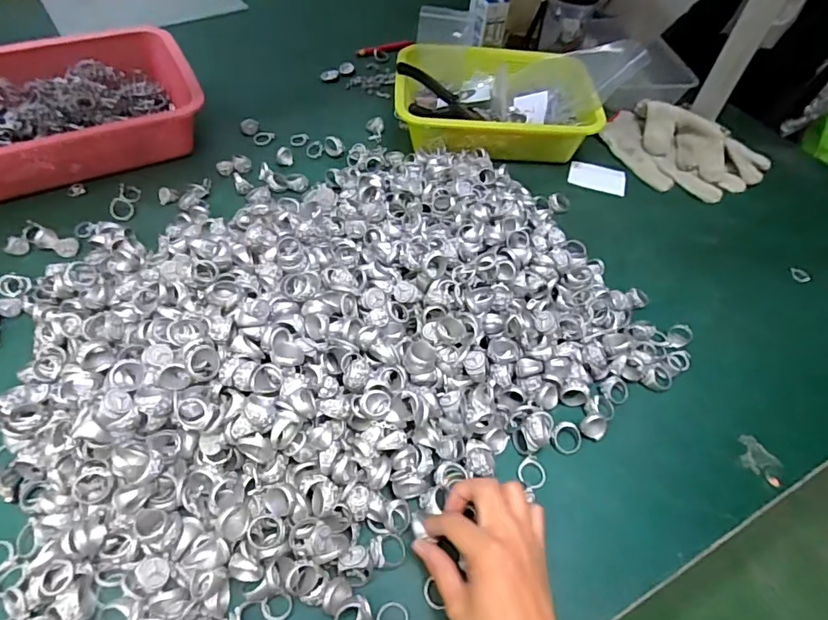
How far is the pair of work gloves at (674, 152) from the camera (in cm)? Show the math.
Edges: (621, 110), (739, 192)
Actual size ~ 20.1 cm
Size in the image = sqrt((739 - 621)**2 + (192 - 110)**2) = 144 px
Focal length ~ 510 px
Distance from the camera = focal length * actual size / size in the image = 510 * 20.1 / 144 = 71.2 cm
